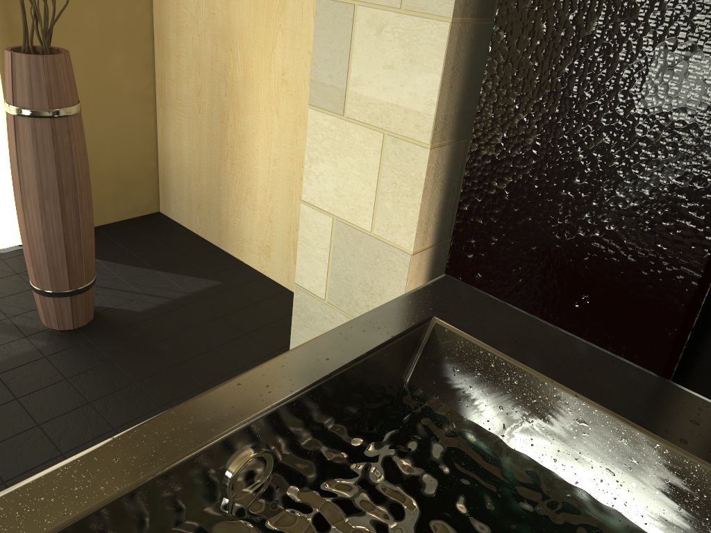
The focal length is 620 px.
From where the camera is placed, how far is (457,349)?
1.13 metres

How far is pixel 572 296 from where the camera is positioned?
1453 millimetres

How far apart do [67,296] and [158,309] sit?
1.18 ft

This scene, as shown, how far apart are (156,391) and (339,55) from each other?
47.6 inches

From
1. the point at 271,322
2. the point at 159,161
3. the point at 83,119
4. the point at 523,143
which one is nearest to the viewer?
the point at 523,143

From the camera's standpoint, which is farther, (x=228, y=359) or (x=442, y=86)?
(x=228, y=359)

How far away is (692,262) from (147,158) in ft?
8.52

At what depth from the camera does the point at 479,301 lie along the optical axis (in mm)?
1244

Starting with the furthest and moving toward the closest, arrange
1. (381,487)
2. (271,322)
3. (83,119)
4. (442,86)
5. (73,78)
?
1. (83,119)
2. (271,322)
3. (73,78)
4. (442,86)
5. (381,487)

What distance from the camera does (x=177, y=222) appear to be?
319 centimetres

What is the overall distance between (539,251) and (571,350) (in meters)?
0.41

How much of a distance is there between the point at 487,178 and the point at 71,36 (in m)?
2.03

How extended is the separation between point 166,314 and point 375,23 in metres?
1.41

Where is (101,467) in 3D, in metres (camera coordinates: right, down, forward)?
(-0.31, 0.26, 0.76)

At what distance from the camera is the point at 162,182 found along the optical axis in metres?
3.18

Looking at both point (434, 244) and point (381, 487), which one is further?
point (434, 244)

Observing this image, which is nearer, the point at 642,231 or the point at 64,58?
the point at 642,231

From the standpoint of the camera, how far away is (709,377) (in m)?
1.57

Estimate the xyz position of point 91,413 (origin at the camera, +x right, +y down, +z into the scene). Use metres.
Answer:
(-0.81, 0.48, 1.89)

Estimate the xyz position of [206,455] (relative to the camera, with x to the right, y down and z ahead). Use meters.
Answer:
(-0.20, 0.26, 0.82)

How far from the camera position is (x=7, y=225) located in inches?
106

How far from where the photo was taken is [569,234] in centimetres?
142

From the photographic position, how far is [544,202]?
1437 mm
